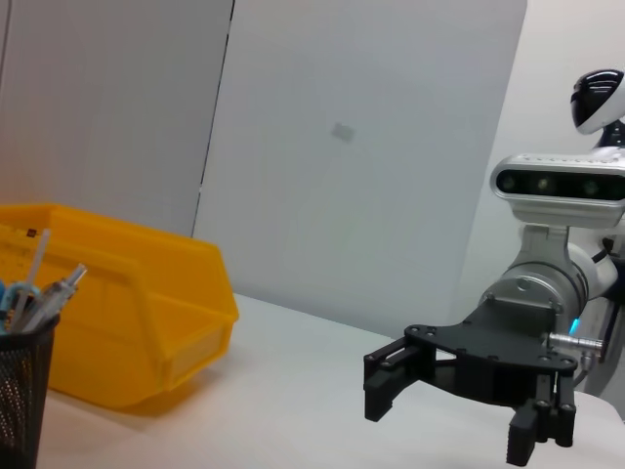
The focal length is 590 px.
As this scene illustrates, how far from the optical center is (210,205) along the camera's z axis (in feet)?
2.962

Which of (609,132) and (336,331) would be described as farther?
(609,132)

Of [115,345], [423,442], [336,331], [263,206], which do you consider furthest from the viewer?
[263,206]

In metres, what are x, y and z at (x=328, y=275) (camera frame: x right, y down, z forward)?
(0.032, 0.055, 0.864)

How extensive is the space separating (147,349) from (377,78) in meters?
0.545

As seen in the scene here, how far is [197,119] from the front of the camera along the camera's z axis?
2.780 feet

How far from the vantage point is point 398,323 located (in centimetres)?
84.2

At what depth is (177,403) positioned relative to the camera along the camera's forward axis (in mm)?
491

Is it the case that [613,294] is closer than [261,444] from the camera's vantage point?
No

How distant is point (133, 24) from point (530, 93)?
206.2cm

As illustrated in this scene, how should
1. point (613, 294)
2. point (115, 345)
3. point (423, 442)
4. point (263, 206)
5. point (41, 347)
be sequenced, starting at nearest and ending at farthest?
1. point (41, 347)
2. point (115, 345)
3. point (423, 442)
4. point (263, 206)
5. point (613, 294)

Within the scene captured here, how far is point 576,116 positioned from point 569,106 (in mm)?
350

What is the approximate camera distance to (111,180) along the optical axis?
2.248 feet

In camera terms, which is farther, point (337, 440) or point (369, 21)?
point (369, 21)

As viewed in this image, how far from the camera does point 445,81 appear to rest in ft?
2.649

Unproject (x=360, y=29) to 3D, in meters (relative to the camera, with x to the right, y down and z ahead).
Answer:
(0.075, -0.288, 0.829)

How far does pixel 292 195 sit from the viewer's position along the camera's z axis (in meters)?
0.870

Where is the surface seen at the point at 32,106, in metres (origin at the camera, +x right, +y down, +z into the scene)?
(-0.246, -0.119, 0.542)

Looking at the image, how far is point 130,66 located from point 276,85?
0.823 ft

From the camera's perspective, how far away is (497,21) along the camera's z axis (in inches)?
30.99

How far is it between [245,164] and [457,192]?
309mm

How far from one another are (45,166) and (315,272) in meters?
0.412

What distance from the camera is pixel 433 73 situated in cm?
81.1
